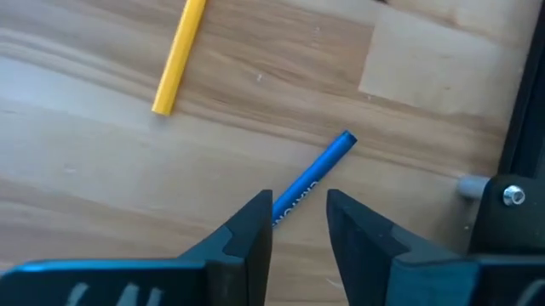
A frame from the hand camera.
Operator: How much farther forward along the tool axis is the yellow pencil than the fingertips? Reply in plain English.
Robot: Estimated 3 centimeters.
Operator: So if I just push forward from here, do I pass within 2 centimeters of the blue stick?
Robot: Yes
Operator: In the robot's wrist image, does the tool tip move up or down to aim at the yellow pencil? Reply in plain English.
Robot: Head up to aim at the yellow pencil.
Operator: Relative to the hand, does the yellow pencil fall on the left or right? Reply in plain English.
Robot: Left for the yellow pencil.
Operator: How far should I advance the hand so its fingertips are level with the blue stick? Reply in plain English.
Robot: 2 centimeters ahead.
